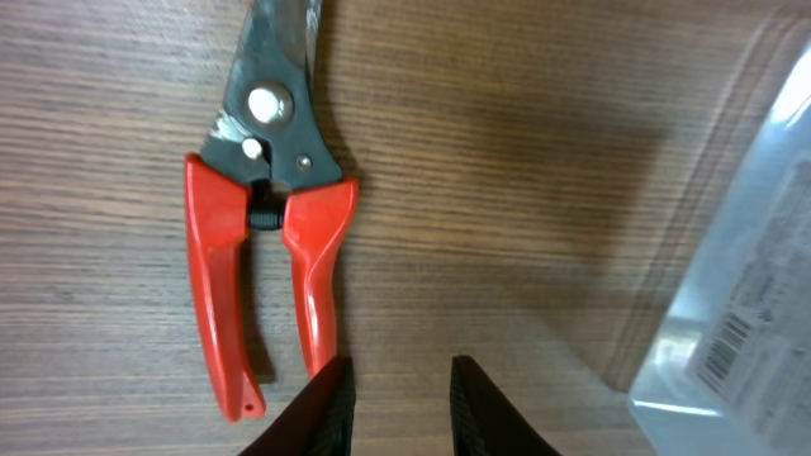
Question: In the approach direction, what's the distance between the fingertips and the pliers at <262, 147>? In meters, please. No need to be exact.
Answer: approximately 0.05 meters

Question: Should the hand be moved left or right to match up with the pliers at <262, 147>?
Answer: left

